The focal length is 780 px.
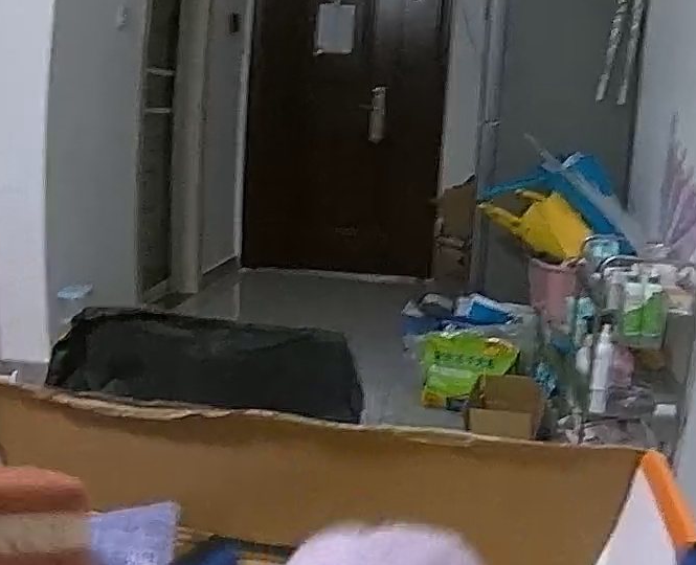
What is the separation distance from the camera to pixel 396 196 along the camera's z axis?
4568 millimetres

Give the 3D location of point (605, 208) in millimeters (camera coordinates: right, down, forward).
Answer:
(697, -211, 2050)

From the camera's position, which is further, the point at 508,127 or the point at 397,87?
the point at 397,87

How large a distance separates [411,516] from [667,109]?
7.117 ft

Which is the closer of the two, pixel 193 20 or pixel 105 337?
pixel 105 337

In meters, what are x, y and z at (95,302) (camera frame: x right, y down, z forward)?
(-1.007, 0.064, 2.999)

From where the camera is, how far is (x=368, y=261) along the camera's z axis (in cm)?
468.0

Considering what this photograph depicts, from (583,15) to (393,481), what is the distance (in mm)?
2608

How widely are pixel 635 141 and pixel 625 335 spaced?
119.4 cm

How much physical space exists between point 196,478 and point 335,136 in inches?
169.41

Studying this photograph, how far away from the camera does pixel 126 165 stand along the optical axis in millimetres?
3177

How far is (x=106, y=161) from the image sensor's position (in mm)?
2976

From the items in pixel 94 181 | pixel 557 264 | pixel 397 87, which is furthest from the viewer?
pixel 397 87

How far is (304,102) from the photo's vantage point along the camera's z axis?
4.517m

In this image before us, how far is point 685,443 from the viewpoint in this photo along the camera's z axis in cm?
169.7

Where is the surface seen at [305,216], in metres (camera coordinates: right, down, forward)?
(-0.259, -0.397, 4.657)

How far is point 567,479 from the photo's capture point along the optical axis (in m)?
0.302

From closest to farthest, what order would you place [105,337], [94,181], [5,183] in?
1. [105,337]
2. [5,183]
3. [94,181]

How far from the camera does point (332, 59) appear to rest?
4446mm

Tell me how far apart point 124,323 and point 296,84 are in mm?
3569

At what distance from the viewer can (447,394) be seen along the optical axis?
93.11 inches

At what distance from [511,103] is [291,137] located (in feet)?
6.953

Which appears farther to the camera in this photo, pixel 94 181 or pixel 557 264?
pixel 94 181
